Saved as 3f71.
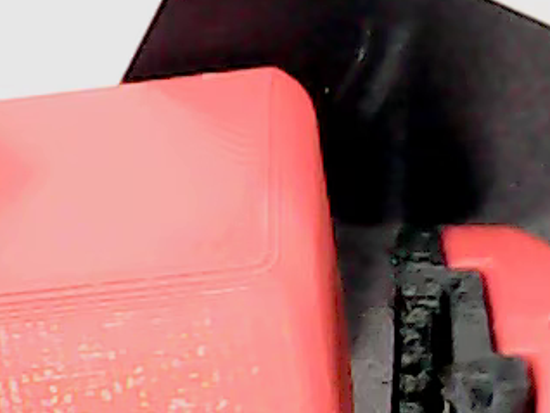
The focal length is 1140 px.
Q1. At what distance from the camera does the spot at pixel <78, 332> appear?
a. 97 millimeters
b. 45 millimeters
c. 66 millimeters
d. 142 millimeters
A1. c

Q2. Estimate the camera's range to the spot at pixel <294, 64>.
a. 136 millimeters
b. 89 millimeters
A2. b

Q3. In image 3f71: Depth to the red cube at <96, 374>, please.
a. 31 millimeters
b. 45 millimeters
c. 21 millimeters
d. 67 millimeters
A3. d

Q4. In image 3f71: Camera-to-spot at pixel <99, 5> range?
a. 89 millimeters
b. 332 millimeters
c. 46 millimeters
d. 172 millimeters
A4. a

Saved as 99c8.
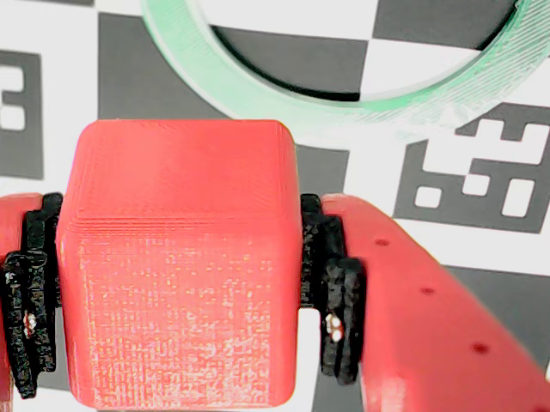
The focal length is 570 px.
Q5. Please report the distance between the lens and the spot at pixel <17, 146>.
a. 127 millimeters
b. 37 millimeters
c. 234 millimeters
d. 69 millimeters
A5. c

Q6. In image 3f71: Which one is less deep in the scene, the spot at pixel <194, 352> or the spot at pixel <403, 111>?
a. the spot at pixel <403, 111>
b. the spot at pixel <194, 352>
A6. b

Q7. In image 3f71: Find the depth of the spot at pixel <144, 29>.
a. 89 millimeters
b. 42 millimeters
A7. a

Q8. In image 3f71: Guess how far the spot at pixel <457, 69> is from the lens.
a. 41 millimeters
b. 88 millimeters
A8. b

